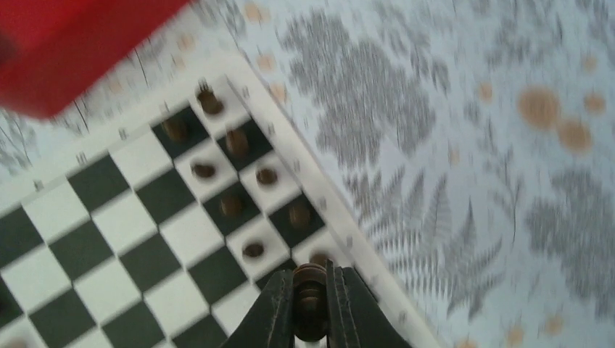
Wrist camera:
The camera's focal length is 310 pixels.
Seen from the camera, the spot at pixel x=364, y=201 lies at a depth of 257 millimeters.
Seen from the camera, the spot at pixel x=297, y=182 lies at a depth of 254 millimeters.
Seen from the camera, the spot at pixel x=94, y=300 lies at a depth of 233 millimeters.
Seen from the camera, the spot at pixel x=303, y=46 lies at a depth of 268 millimeters.
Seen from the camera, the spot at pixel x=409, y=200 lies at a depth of 261 millimeters.
